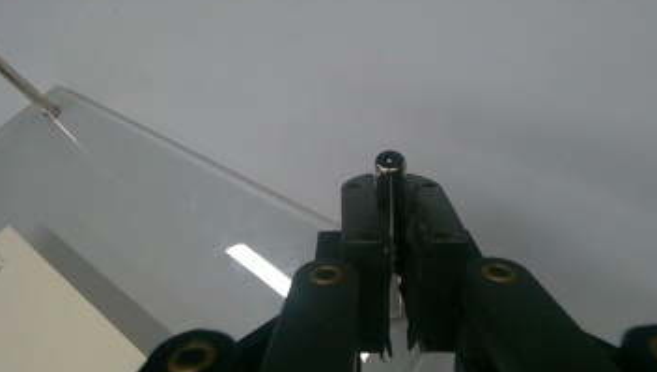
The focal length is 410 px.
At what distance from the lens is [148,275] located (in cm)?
16.6

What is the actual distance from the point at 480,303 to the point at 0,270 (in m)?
0.216

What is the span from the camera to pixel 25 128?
236 millimetres

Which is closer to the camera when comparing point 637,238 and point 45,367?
point 637,238

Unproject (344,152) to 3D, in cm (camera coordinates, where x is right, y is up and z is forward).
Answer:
(0.7, 1.3, 16.2)

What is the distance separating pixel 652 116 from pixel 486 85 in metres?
0.057

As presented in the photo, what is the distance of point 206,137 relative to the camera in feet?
0.622

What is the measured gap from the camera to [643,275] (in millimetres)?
111

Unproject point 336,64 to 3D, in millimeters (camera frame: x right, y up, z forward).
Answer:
(4, 55, 185)

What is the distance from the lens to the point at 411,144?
15.4 centimetres

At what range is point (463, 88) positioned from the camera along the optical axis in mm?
158

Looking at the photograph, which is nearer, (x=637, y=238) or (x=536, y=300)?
(x=536, y=300)

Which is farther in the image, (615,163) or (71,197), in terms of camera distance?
(71,197)

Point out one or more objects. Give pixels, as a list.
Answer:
- thin upright metal pin [389, 161]

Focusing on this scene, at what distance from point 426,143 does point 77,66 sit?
0.217 m

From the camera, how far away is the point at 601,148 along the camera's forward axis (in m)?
0.130

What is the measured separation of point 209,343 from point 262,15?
196mm

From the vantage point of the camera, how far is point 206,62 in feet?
0.702
